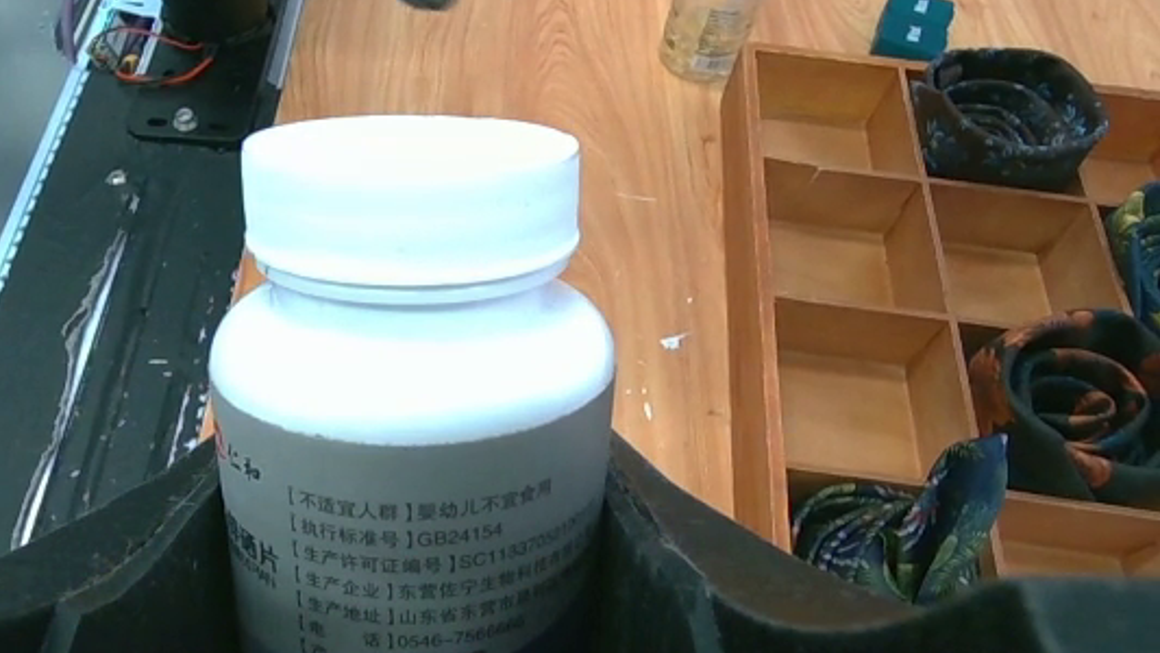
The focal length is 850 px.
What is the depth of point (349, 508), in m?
0.088
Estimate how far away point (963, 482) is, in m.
0.307
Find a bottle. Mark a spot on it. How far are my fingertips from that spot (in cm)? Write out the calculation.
Where the fingertips would meet: pixel (422, 435), depth ≈ 14.9 cm
Bottle: pixel (414, 462), depth ≈ 8.5 cm
Forward = object depth - fingertip depth = 8.5 - 14.9 = -6.4 cm
Right of the fingertips ≈ 0.2 cm
Down from the fingertips ≈ -0.6 cm
Distance = √(forward² + right² + down²) = √((-6.4)² + 0.2² + (-0.6)²) = 6.4 cm
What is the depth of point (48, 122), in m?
0.487
